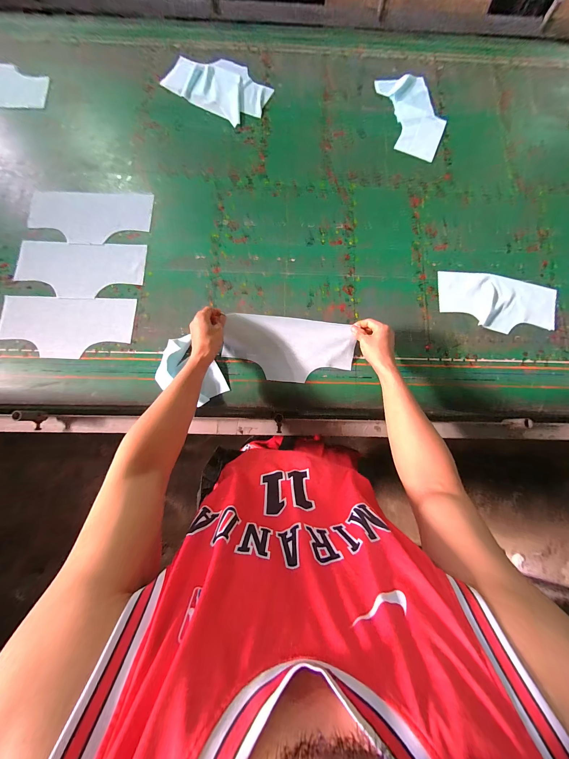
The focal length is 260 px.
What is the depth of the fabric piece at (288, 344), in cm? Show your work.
Edges: (223, 343), (353, 356)
Real span ~ 30.2 cm
Span in pixels = sqrt((353 - 223)**2 + (356 - 343)**2) = 131 px
Depth = focal length * real span / span in pixels = 260 * 30.2 / 131 = 59.9 cm
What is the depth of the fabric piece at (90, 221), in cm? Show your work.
Edges: (28, 216), (151, 220)
Real span ~ 32.4 cm
Span in pixels = sqrt((151 - 28)**2 + (220 - 216)**2) = 123 px
Depth = focal length * real span / span in pixels = 260 * 32.4 / 123 = 68.5 cm
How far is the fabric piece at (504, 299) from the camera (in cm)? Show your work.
Edges: (438, 290), (555, 316)
Real span ~ 30.1 cm
Span in pixels = sqrt((555 - 438)**2 + (316 - 290)**2) = 120 px
Depth = focal length * real span / span in pixels = 260 * 30.1 / 120 = 65.2 cm
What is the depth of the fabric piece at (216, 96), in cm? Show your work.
Edges: (173, 66), (262, 114)
Real span ~ 29.7 cm
Span in pixels = sqrt((262 - 173)**2 + (114 - 66)**2) = 101 px
Depth = focal length * real span / span in pixels = 260 * 29.7 / 101 = 76.5 cm
